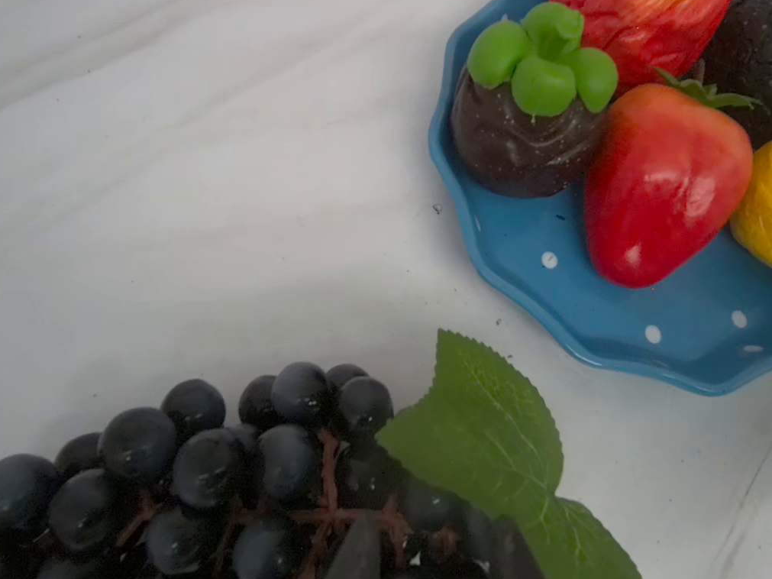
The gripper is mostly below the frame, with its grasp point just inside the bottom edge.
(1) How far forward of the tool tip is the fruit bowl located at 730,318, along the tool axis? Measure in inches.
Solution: I'd say 5 inches.
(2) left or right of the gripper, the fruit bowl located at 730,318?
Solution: Confirmed: right.
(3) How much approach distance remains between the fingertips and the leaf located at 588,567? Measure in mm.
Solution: Approximately 7 millimeters.
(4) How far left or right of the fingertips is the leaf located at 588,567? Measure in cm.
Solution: Estimate: 3 centimeters right.
